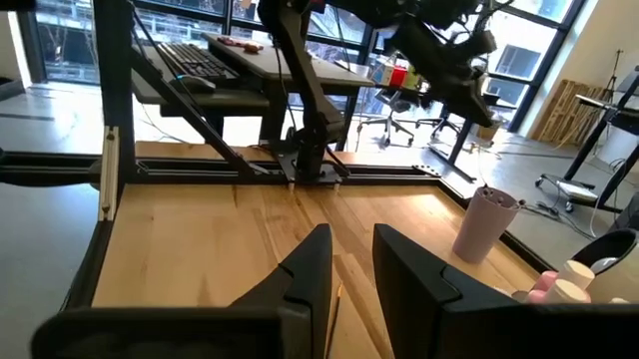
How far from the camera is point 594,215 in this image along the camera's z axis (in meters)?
2.928

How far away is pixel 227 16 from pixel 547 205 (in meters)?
3.619

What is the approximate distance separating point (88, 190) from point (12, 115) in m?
2.689

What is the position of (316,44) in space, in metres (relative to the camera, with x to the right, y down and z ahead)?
(-0.110, -1.434, 3.429)

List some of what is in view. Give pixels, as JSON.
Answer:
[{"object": "thin brush", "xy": [337, 297]}]

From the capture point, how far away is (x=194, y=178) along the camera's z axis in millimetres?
621

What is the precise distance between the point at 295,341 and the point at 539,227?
3.176 metres

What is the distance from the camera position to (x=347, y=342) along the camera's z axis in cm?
39.6

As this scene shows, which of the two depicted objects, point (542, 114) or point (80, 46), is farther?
point (542, 114)

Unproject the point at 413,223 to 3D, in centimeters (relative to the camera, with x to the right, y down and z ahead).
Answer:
(18.3, 9.3, 67.6)

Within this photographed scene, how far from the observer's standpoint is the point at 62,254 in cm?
42.0

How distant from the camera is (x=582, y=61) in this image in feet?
14.930

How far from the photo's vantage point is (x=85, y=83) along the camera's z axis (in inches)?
126.29

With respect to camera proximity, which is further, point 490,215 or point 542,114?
point 542,114

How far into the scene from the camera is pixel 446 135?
433.5 centimetres

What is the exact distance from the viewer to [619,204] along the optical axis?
9.385ft

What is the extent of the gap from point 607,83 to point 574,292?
20.309ft

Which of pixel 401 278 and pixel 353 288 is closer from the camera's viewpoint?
pixel 401 278
